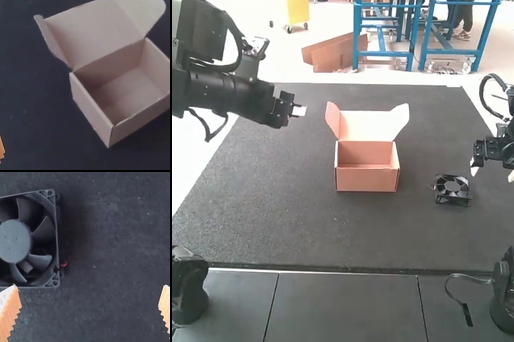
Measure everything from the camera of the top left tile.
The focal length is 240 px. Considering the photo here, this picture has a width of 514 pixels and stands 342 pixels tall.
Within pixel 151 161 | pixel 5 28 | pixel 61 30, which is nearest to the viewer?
pixel 151 161

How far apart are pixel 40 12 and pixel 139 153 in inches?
18.94

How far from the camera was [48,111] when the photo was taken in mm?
474

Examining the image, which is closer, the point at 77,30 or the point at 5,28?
the point at 77,30

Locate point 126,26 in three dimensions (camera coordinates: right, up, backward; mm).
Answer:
(83, 120, -464)

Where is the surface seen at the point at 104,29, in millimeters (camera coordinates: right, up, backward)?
(38, 109, -456)

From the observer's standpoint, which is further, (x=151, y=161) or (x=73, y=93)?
(x=73, y=93)

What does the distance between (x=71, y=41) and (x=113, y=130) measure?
18.2cm

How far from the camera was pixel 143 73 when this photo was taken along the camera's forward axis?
52.4 cm

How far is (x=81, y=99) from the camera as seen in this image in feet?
1.414

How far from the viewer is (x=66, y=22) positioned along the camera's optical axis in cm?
45.4

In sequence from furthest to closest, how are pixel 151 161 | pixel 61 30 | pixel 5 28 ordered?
pixel 5 28 > pixel 61 30 > pixel 151 161

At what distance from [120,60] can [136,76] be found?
0.069 metres

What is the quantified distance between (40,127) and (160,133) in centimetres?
23.5

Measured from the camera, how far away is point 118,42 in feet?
1.468

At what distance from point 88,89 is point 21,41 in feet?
0.787

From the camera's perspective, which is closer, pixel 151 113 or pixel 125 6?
pixel 151 113

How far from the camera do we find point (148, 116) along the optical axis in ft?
1.380

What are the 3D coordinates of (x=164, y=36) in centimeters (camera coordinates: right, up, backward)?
(21.2, 13.2, -59.9)

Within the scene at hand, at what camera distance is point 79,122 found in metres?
0.459

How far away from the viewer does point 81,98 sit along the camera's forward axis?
431 millimetres

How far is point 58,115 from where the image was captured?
1.538 ft

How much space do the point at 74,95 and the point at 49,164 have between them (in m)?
0.143
